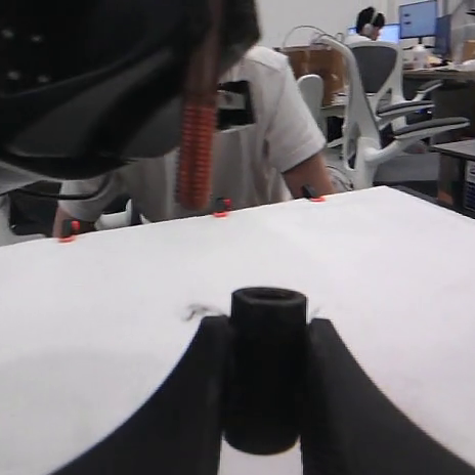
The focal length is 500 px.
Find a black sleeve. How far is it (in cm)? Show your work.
Position in the image: (265, 369)
Endpoints: (260, 455), (273, 287)
Span in the image = √((273 - 260)² + (455 - 287)²) = 169 px
Real span ≈ 3.4 cm
Distance = focal length × real span / span in the image = 500 × 3.4 / 169 = 10.1 cm
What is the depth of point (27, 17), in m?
0.136
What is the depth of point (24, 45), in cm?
13.4
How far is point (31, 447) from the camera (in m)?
0.278
